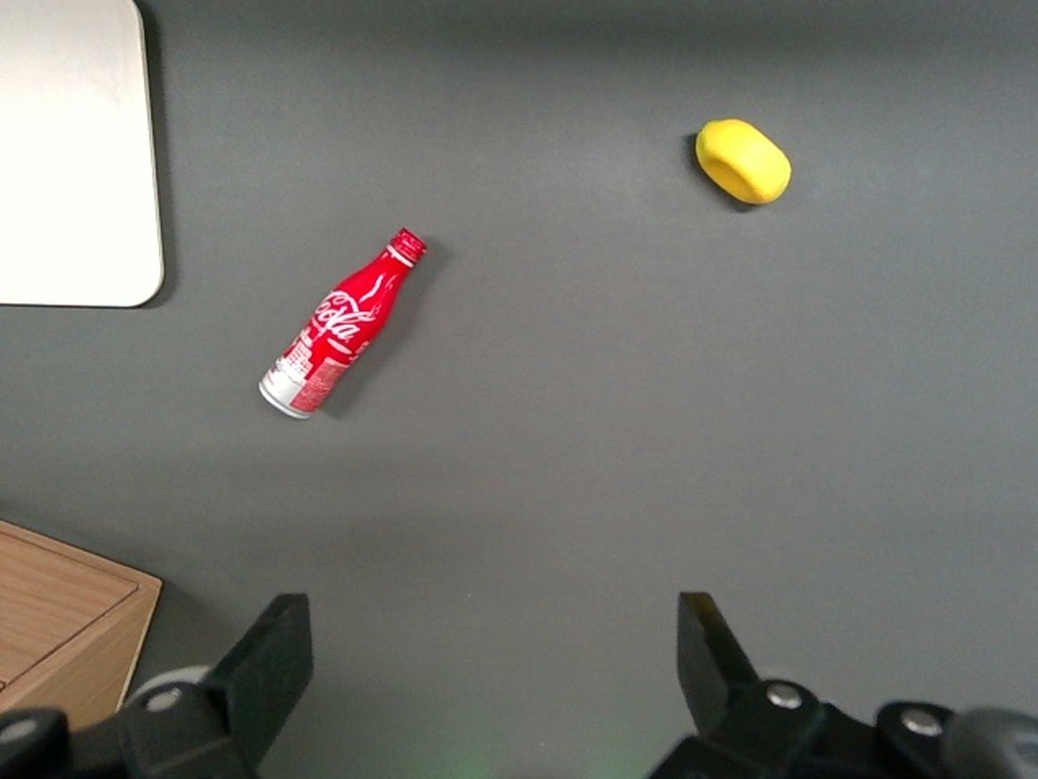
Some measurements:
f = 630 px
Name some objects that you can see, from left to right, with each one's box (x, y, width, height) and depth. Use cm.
- wooden box: [0, 521, 161, 208], 50.6 cm
- silver laptop: [0, 0, 162, 307], 54.5 cm
- red coca-cola bottle: [260, 229, 167, 190], 51.6 cm
- yellow lemon: [696, 118, 95, 86], 49.8 cm

